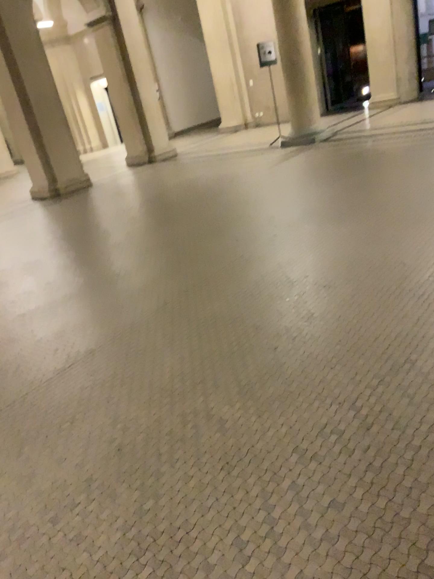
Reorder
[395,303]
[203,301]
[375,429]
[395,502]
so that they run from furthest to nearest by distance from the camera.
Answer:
1. [203,301]
2. [395,303]
3. [375,429]
4. [395,502]

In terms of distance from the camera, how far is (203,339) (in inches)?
110

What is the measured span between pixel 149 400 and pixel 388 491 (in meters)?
1.19

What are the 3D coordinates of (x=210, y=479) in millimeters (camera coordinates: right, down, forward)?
(-21, 729, 1794)

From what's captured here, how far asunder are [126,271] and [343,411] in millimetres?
2724

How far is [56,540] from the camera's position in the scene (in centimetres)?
170

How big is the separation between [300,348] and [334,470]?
0.84 metres

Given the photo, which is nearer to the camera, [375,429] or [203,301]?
[375,429]

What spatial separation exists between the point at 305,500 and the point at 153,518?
53 centimetres

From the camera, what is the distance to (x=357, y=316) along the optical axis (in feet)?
8.69

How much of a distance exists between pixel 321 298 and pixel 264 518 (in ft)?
5.24

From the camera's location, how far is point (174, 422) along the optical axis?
7.07 ft

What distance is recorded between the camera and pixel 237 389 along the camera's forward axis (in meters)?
2.29

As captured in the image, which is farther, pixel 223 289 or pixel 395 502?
pixel 223 289

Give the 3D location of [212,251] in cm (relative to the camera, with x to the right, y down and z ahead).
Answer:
(-3, -28, 426)

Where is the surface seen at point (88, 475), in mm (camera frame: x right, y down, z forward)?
(-522, 783, 1971)

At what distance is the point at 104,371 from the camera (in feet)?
8.93

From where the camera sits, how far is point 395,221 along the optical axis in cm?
393

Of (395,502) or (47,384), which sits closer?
(395,502)

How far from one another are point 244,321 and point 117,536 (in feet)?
4.88

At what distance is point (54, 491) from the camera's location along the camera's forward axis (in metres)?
1.93

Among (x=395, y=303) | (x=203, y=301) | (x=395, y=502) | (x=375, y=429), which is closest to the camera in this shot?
(x=395, y=502)

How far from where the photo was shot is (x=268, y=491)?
169 cm
